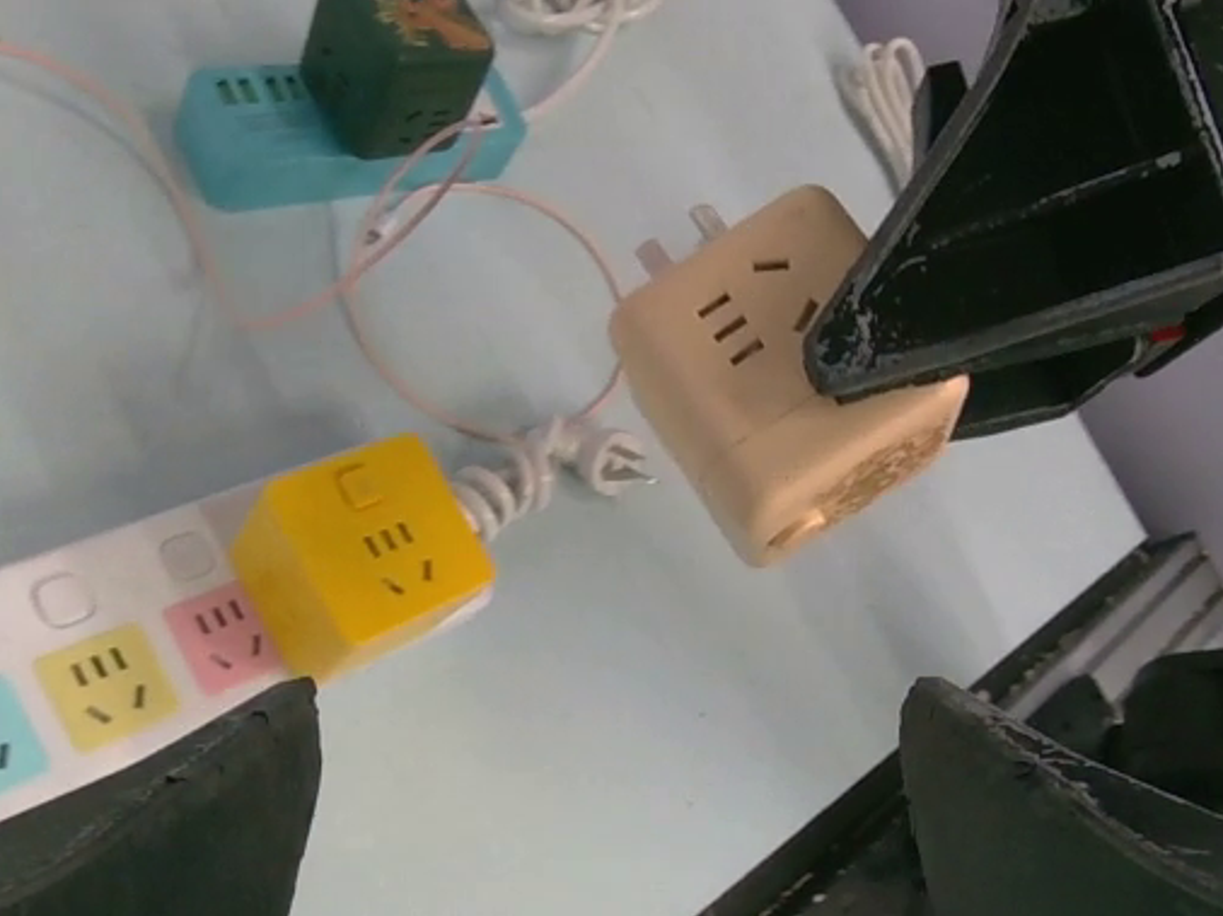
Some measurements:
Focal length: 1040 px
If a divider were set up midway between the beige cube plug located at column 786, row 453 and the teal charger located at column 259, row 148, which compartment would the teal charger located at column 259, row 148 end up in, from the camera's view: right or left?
Left
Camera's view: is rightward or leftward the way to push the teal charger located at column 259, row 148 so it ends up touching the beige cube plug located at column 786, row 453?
Rightward
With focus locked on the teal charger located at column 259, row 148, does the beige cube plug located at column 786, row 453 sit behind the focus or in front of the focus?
In front of the focus
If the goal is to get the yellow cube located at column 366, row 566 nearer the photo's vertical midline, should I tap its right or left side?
Left
